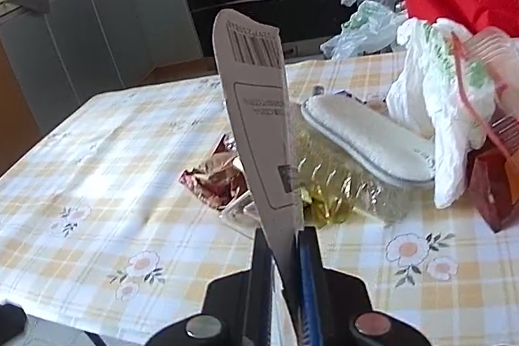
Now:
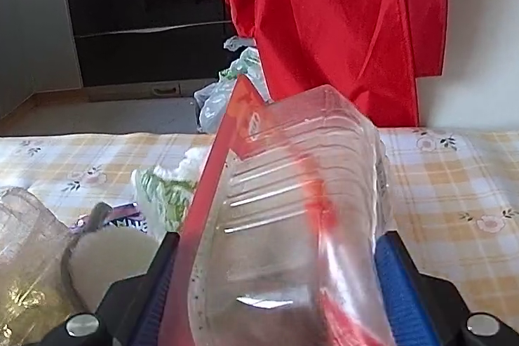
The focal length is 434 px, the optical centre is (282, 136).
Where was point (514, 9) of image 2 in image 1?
out of view
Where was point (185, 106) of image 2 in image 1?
hidden
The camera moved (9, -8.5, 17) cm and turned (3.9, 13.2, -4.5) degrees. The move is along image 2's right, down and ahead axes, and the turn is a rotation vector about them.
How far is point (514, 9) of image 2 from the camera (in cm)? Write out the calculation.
Match in image 1: out of view, so can't triangulate
Depth ≈ 52.0 cm
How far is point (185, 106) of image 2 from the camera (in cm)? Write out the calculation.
Match in image 1: hidden, so can't triangulate
Depth ≈ 199.6 cm
